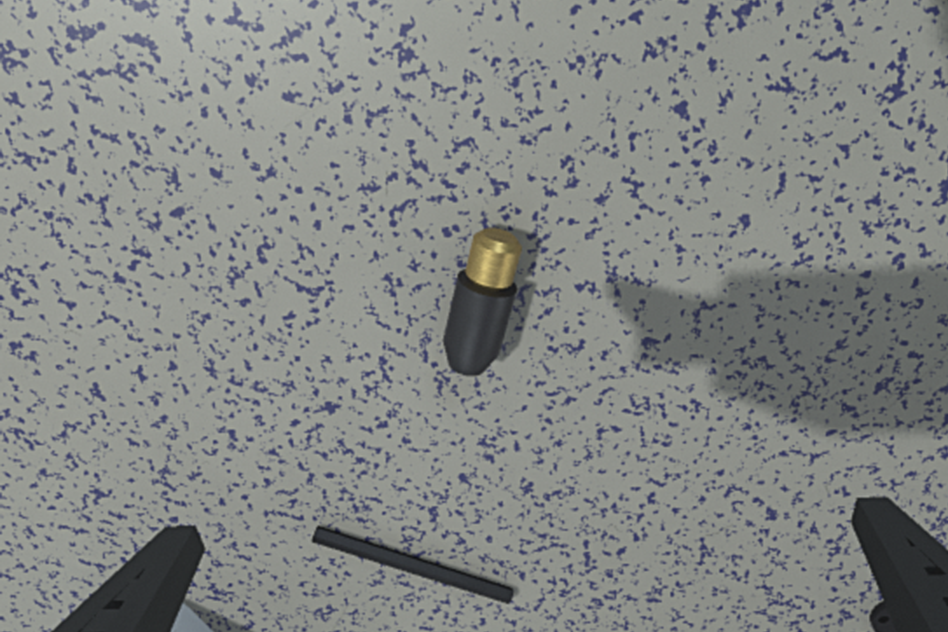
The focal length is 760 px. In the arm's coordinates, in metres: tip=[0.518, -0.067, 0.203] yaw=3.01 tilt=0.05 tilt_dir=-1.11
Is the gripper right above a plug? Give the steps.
Plug: at (482, 302)
Going straight down, the gripper lands at: (547, 207)
Error right in the image ≈ -0.018 m
Error up in the image ≈ -0.019 m
Image right, in the arm's axes = (cos(yaw), sin(yaw)) = (cos(3.01), sin(3.01)) = (-0.991, 0.131)
Image up, in the arm's axes = (-sin(yaw), cos(yaw)) = (-0.131, -0.991)
Move = error right × image right + error up × image up = -0.018 × (-0.991, 0.131) + (-0.019) × (-0.131, -0.991) = (0.020, 0.016) m
Target = tip + move = (0.518, -0.067) + (0.020, 0.016) = (0.538, -0.051) m
Length of the move = √(0.020² + 0.016²) = 0.026 m
Lined up (within 0.02 m)? 0.026 ≥ 0.02, so no
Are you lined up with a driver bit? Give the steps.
Driver bit: at (412, 564)
Going straight down, the gripper lands at: (547, 207)
Error right in the image ≈ -0.054 m
Error up in the image ≈ -0.128 m
Image right, in the arm's axes = (cos(yaw), sin(yaw)) = (cos(3.01), sin(3.01)) = (-0.991, 0.131)
Image up, in the arm's axes = (-sin(yaw), cos(yaw)) = (-0.131, -0.991)
Move = error right × image right + error up × image up = -0.054 × (-0.991, 0.131) + (-0.128) × (-0.131, -0.991) = (0.070, 0.120) m
Target = tip + move = (0.518, -0.067) + (0.070, 0.120) = (0.588, 0.053) m
Length of the move = √(0.070² + 0.120²) = 0.139 m
Lined up (within 0.02 m)? 0.139 ≥ 0.02, so no
